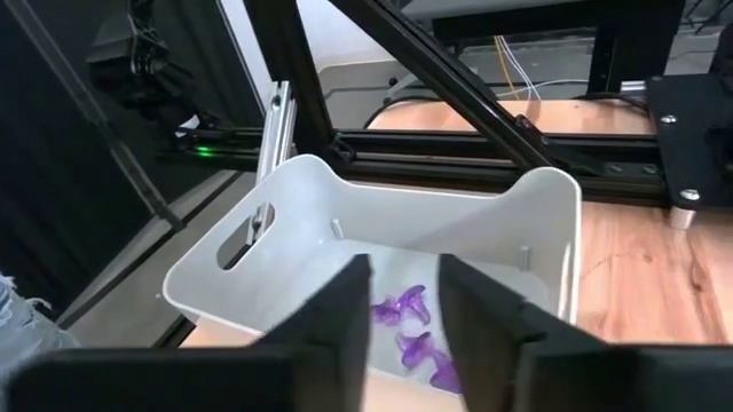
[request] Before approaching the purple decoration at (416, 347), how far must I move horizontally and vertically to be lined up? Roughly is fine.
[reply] 1 cm to the right; 10 cm down
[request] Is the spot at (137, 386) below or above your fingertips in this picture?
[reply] below
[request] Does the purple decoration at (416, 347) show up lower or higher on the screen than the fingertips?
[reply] lower
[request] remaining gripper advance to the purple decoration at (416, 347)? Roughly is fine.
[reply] 8 cm
